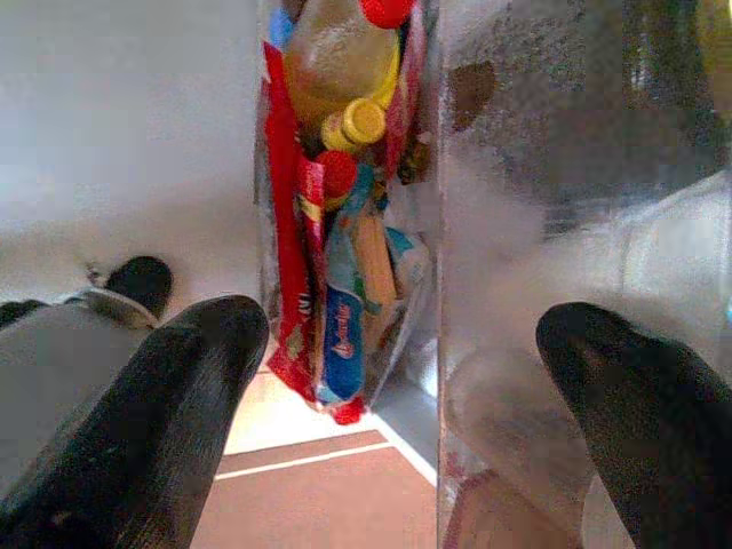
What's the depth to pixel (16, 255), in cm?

Roughly 53.6 centimeters.

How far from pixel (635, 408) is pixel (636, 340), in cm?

Roughly 1.1 centimeters.

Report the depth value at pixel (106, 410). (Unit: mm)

Roughly 61 millimeters.

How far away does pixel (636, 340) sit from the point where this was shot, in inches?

Roughly 2.9 inches.

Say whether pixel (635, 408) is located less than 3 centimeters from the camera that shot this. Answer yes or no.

No.

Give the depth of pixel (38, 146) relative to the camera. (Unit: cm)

Roughly 52.2 centimeters.

